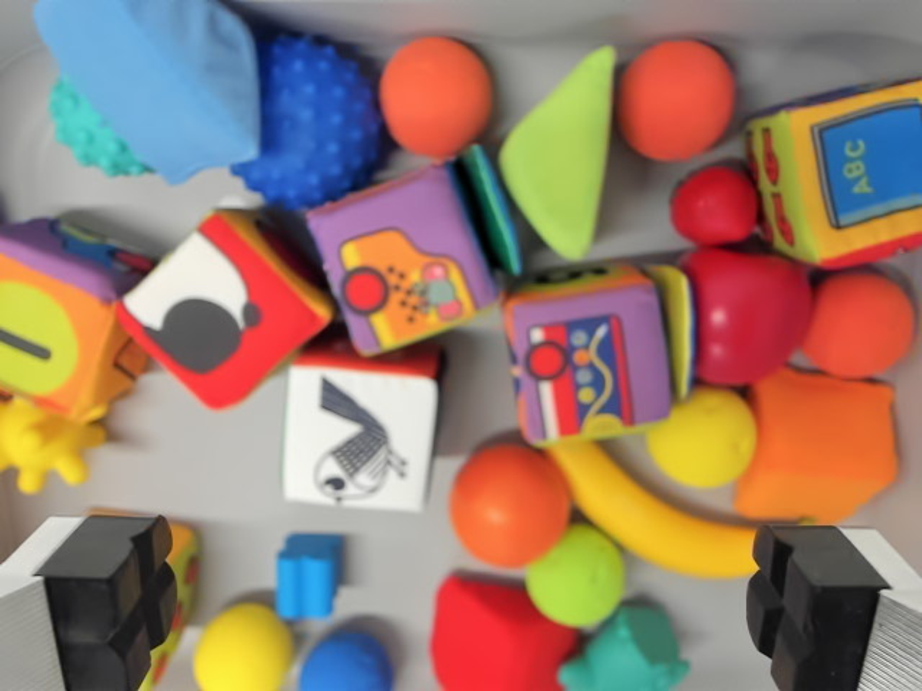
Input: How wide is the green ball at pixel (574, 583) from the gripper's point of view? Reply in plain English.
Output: The true width of the green ball at pixel (574, 583) is 5.9 cm.
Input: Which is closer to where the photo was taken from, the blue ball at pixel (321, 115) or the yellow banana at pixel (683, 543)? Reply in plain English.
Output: Of the blue ball at pixel (321, 115) and the yellow banana at pixel (683, 543), nearest the camera position is the blue ball.
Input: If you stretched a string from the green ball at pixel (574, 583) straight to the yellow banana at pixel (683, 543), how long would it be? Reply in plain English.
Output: A string stretched from the green ball at pixel (574, 583) to the yellow banana at pixel (683, 543) would measure 7.3 cm.
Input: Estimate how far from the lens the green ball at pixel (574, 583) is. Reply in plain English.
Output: The green ball at pixel (574, 583) is at a depth of 43.5 cm.
